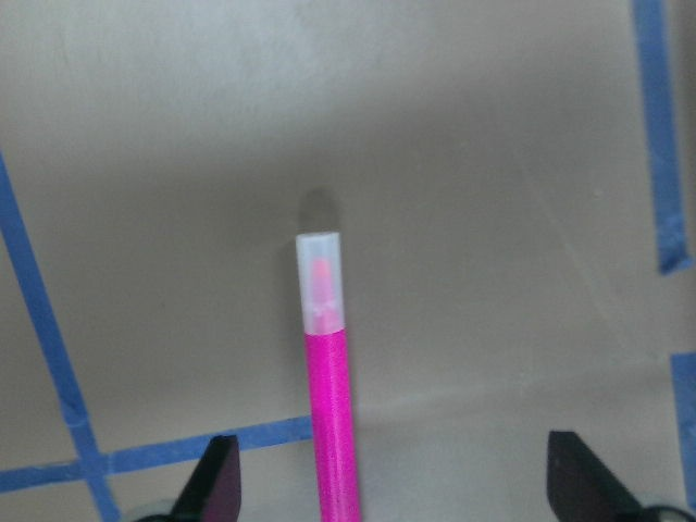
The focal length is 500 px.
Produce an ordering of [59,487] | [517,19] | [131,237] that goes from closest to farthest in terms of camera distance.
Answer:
[517,19], [131,237], [59,487]

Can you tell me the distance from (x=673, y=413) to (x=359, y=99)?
16.9 centimetres

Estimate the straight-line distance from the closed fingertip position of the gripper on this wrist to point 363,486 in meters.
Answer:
0.060

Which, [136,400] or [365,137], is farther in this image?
[136,400]

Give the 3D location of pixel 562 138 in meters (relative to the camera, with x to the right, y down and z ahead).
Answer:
(0.075, -0.044, 0.178)

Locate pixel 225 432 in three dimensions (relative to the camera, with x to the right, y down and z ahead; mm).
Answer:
(-52, 70, 207)

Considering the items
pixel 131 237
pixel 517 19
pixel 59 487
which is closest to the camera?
pixel 517 19

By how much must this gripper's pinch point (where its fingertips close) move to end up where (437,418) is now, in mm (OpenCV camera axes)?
(22, 4, 40)

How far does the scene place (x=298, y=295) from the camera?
0.195 meters

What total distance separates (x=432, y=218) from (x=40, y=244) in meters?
0.152

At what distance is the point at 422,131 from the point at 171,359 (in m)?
0.132

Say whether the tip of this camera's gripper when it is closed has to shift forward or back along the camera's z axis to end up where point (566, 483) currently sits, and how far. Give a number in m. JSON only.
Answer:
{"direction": "back", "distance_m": 0.028}

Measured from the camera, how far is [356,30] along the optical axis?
0.176 m

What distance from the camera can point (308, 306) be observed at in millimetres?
187

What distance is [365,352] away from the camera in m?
0.197

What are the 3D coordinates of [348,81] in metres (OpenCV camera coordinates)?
(-0.001, -0.064, 0.179)

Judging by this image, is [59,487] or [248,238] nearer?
[248,238]

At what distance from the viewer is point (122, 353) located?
0.204m

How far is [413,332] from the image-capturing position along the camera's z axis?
0.639 ft

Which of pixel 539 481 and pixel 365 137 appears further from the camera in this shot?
pixel 539 481

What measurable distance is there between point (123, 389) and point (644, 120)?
0.222m

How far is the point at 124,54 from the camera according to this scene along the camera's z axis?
0.182 metres

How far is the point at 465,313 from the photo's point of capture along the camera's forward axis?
192mm

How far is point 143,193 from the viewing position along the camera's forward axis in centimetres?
19.1

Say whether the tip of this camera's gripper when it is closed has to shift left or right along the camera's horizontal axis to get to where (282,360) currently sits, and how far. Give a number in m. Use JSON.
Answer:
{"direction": "left", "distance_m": 0.040}

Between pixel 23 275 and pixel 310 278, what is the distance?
116 millimetres
